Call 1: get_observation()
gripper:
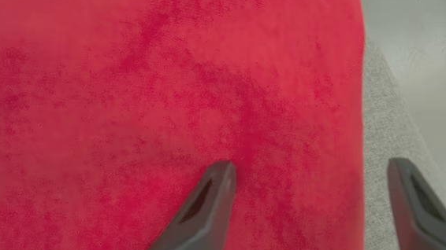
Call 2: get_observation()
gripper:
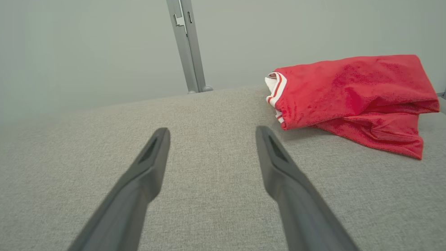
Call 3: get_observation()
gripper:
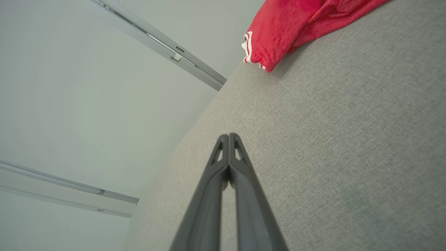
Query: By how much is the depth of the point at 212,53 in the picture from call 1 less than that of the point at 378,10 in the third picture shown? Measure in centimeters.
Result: 5.0 cm
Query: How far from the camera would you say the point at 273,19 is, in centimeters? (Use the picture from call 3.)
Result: 24.2 cm
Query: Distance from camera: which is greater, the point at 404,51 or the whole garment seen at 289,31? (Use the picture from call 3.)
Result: the whole garment seen at 289,31
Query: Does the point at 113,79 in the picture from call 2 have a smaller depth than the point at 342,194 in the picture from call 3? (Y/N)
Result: N
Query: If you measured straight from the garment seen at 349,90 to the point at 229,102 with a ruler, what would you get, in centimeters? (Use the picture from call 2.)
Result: 19.5 cm
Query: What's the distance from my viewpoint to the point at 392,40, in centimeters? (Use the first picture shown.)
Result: 63.4 cm
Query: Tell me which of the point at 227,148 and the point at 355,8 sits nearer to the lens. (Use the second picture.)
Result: the point at 227,148
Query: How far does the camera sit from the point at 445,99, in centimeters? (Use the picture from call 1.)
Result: 61.0 cm
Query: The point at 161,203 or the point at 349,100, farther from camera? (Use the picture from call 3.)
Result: the point at 161,203
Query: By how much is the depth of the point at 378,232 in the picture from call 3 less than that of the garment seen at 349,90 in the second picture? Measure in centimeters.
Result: 19.2 cm
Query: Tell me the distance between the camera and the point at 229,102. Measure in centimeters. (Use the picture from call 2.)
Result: 42.5 cm
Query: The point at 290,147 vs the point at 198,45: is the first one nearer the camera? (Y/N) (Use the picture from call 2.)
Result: Y
